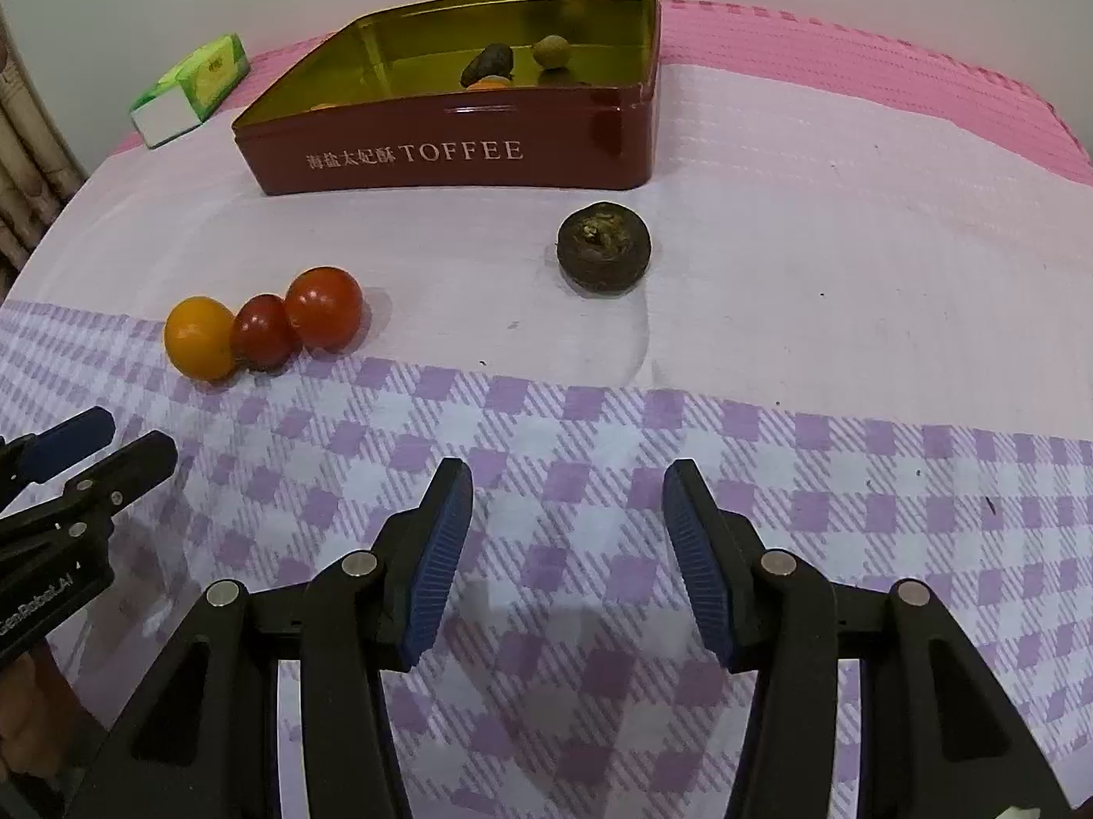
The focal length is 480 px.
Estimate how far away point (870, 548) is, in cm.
11.2
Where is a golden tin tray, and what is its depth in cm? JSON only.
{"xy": [397, 120], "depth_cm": 19.0}
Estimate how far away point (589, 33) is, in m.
0.294
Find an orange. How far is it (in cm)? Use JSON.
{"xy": [197, 326], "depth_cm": 15.0}
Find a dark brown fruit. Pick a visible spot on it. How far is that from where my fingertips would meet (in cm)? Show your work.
Where the fingertips would meet: pixel (570, 477), depth ≈ 12.9 cm
Dark brown fruit: pixel (602, 240), depth ≈ 16.3 cm
Ahead = object depth - fingertip depth = 16.3 - 12.9 = 3.4 cm
Right of the fingertips ≈ 1.1 cm
Down from the fingertips ≈ -7.2 cm
Straight-line distance = √(ahead² + right² + down²) = √(3.4² + 1.1² + (-7.2)²) = 8.0 cm
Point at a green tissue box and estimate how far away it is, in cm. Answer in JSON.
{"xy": [193, 88], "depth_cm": 32.4}
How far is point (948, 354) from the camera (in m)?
0.145
